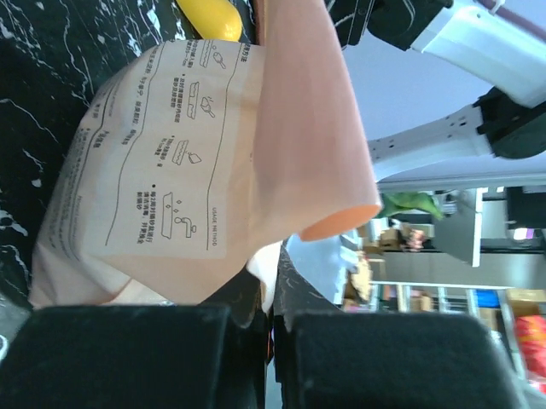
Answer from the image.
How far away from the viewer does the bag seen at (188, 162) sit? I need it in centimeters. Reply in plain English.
Roughly 19.1 cm from the viewpoint.

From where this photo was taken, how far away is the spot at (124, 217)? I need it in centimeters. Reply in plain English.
It's roughly 17.9 cm from the lens.

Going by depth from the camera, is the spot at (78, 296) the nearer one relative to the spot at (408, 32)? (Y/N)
Y.

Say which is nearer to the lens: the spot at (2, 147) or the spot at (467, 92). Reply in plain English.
The spot at (2, 147) is nearer.

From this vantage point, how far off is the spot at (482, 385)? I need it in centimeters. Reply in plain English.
Estimated at 2.9 cm.

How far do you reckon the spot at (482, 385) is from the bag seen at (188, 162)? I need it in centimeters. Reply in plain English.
18.0 cm or so.

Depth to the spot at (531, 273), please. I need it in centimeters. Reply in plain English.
Roughly 342.8 cm from the viewpoint.

